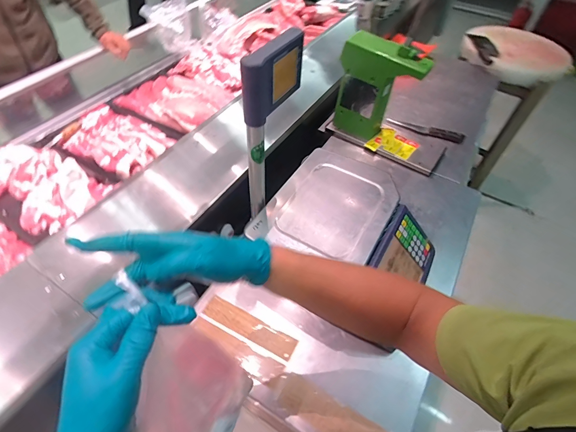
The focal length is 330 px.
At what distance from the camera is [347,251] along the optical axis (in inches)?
26.23

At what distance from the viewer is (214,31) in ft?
5.374

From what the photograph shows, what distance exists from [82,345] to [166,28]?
1.510 metres

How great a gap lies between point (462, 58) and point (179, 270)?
1.591m

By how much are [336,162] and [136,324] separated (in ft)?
2.137

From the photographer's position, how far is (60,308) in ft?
2.066

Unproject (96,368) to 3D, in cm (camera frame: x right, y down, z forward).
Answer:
(-15.4, 12.3, 26.3)

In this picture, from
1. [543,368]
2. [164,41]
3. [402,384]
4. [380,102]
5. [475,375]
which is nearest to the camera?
[543,368]

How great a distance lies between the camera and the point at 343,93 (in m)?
0.988

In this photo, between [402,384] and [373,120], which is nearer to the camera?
[402,384]

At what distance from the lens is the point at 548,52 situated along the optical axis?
4.668 feet

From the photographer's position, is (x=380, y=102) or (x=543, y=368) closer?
(x=543, y=368)

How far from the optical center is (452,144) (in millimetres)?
1083

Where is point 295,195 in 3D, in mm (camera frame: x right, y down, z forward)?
(17, -47, 759)

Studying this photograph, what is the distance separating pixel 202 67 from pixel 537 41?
58.57 inches

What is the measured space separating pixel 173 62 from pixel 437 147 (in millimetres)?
1282

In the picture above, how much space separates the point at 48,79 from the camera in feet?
4.549

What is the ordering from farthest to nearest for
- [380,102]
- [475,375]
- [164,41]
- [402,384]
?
[164,41] → [380,102] → [402,384] → [475,375]

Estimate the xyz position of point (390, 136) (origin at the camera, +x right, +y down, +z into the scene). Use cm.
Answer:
(33.3, -25.6, 105.7)

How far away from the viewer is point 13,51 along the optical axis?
3.831 ft

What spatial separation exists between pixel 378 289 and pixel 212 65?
1.358m

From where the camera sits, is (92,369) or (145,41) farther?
(145,41)

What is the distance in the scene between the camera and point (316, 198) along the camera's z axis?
75.3 centimetres
